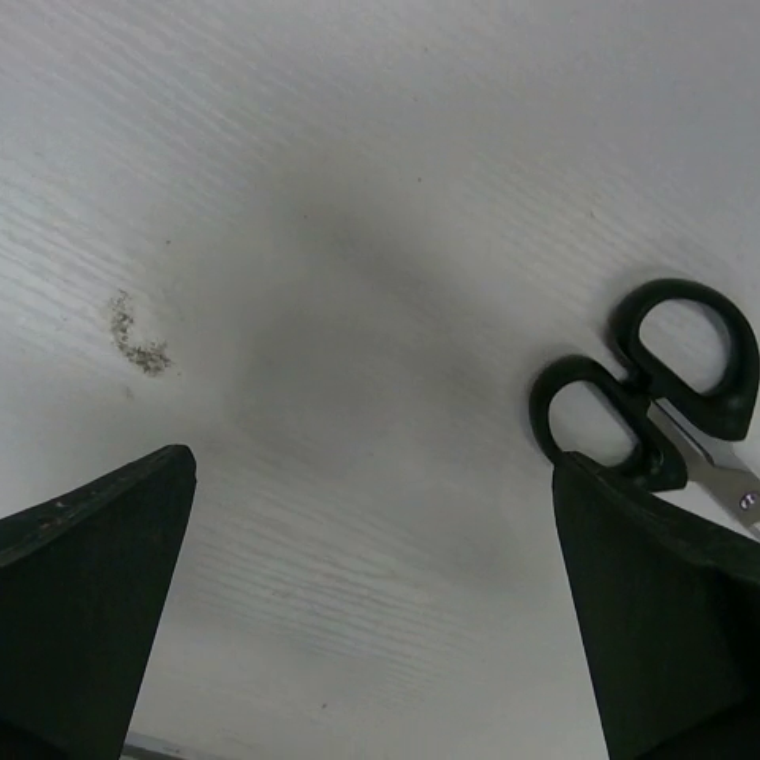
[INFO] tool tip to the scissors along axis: 2.5 cm
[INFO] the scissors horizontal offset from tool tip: Right: 9.2 cm
